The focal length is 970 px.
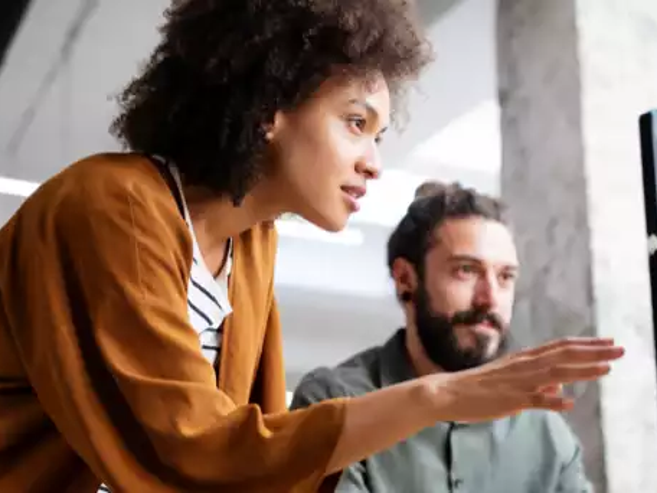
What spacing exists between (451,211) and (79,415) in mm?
862

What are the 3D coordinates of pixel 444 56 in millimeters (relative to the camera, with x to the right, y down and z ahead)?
(290, -474, 2413)

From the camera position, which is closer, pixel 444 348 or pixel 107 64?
pixel 444 348

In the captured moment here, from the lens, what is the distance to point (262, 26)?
88 centimetres

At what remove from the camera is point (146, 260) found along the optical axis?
759mm

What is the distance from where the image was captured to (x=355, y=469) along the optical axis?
125 cm

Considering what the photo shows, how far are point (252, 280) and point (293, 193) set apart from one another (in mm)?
131

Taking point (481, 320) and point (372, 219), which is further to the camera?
point (372, 219)

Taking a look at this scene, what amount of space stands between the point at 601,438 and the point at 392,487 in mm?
409

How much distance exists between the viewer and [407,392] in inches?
28.7

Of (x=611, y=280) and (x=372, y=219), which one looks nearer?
(x=611, y=280)

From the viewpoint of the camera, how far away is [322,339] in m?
4.79

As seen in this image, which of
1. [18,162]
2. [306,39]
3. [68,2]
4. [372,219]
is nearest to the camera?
[306,39]

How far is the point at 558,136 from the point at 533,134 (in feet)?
0.21

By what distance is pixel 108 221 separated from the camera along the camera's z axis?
770 mm

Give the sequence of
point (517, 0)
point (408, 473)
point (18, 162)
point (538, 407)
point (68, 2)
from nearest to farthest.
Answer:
1. point (538, 407)
2. point (408, 473)
3. point (517, 0)
4. point (68, 2)
5. point (18, 162)

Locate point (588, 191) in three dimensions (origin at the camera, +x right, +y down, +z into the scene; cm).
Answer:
(43, -9, 160)

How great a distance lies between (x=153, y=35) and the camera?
2.34 metres

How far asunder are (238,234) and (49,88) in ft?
6.08

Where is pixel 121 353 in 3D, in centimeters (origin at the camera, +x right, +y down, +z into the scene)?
(-16, 8, 74)

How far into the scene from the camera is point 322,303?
4.53 metres

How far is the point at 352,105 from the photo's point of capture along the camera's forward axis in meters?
0.89

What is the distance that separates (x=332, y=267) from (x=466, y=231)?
2931 millimetres
